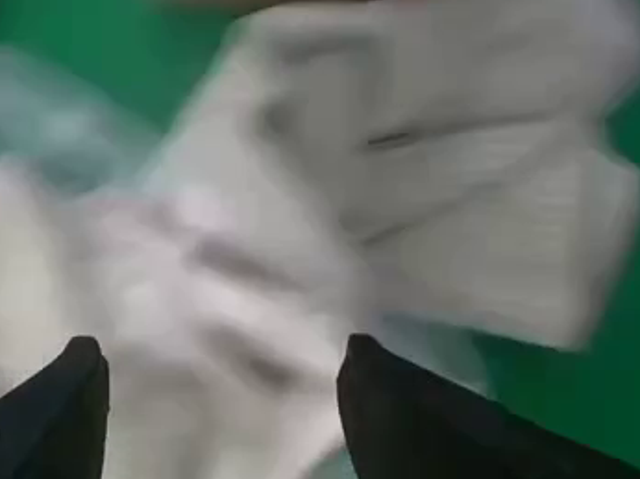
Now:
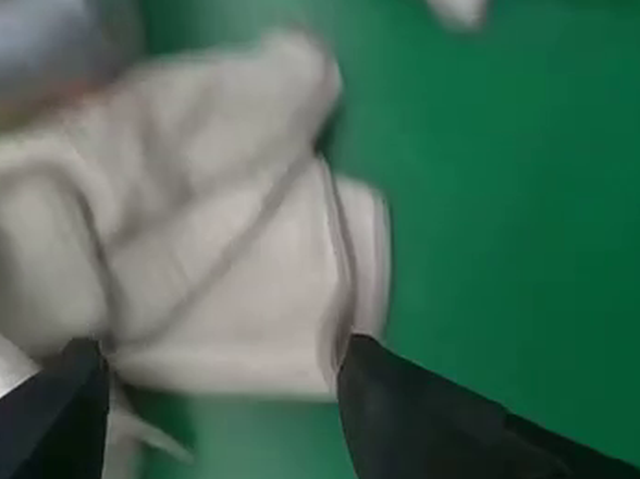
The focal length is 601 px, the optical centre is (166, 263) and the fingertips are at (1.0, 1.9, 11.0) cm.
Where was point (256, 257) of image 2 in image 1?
[497, 204]
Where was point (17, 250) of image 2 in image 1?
[302, 116]
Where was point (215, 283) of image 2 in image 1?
[446, 214]
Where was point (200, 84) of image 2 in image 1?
[527, 12]
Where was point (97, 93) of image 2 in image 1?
out of view
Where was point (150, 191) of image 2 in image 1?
[438, 106]
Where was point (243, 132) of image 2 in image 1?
[541, 76]
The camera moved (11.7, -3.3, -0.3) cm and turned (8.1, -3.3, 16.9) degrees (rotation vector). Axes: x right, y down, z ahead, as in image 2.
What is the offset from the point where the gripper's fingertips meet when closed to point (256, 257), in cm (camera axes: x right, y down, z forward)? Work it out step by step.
Match in image 1: (497, 204)
Lens distortion: small
With the camera's turn undone = (497, 204) rotated by (-8.1, 3.3, -16.9) degrees = (518, 187)
Disparity in x = 518 - 256 = 262 px
Pixels from centre = 518 - 166 = 352 px
Depth = (focal length × move right - pixels from centre × move ahead) / disparity = (601 × 11.7 - 352 × (-0.3)) / 262 = (7031.7 - (-105.6)) / 262 = 7137.3 / 262 = 27.2 cm
Right of the camera = (x - centre x) × depth / focal length = (256 - 166) × 27.2 / 601 = 4.1 cm
Down from the camera = (y - centre y) × depth / focal length = (257 - 263) × 27.2 / 601 = -0.3 cm
Offset = (right, down, depth) - fingertips = (4.1, -0.3, 27.2) - (1.0, 1.9, 11.0) = (3.1, -2.2, 16.2) cm
If I closed now, would that point be between the fingertips? no
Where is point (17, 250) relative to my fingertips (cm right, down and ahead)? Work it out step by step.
Match in image 1: (302, 116)
Lens distortion: small
With the camera's turn undone = (302, 116) rotated by (-8.1, 3.3, -16.9) degrees = (298, 164)
Disparity in x = 298 - 17 = 281 px
Pixels from centre = 298 - 166 = 132 px
Depth = (focal length × move right - pixels from centre × move ahead) / disparity = (601 × 11.7 - 132 × (-0.3)) / 281 = (7031.7 - (-39.6)) / 281 = 7071.3 / 281 = 25.2 cm
Right of the camera = (x - centre x) × depth / focal length = (17 - 166) × 25.2 / 601 = -6.2 cm
Down from the camera = (y - centre y) × depth / focal length = (250 - 263) × 25.2 / 601 = -0.5 cm
Offset = (right, down, depth) - fingertips = (-6.2, -0.5, 25.2) - (1.0, 1.9, 11.0) = (-7.2, -2.4, 14.2) cm
If I closed now, would that point be between the fingertips? no
